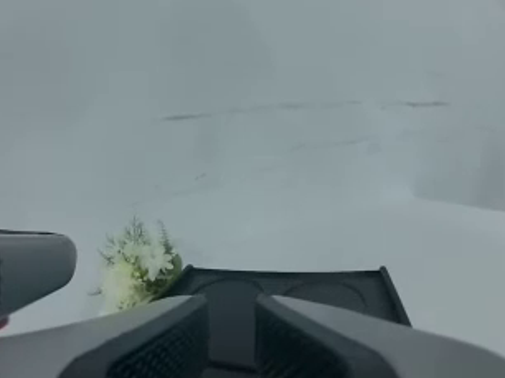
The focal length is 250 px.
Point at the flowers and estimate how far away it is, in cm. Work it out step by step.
Location: (139, 259)
Edges: (100, 275), (175, 248)
Apparent span = √((175 - 100)² + (275 - 248)²) = 80 px
Actual span ≈ 12.0 cm
Distance from the camera = focal length · actual span / apparent span = 250 · 12.0 / 80 = 37.5 cm
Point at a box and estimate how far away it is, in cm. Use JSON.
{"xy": [332, 289], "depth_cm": 22.6}
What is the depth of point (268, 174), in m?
0.544
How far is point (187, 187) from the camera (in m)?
0.499
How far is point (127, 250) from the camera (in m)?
0.338
